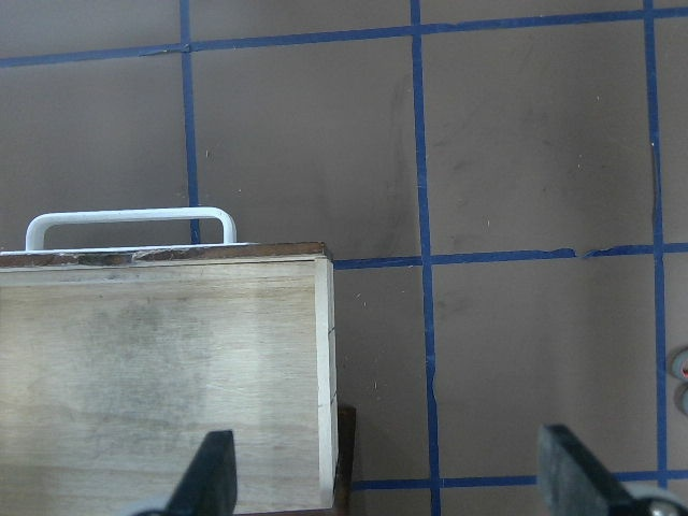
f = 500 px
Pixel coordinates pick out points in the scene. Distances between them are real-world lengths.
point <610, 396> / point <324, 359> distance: 33.8 centimetres.
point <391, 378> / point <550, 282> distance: 19.5 centimetres.
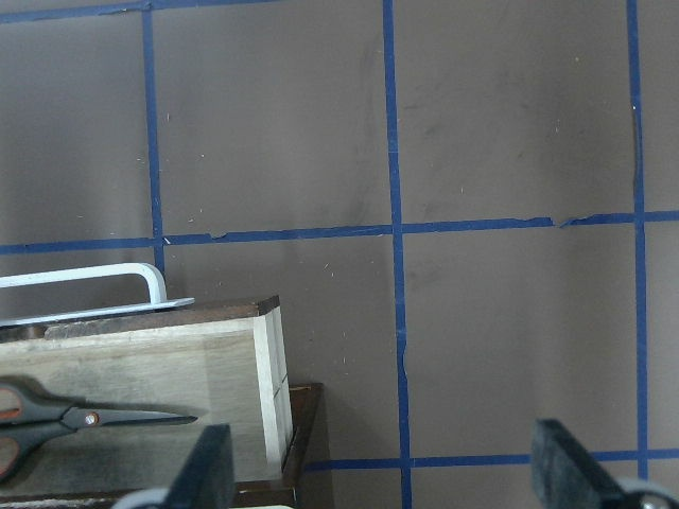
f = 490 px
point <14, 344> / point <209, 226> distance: 19.6 centimetres.
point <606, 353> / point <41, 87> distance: 63.2 centimetres.
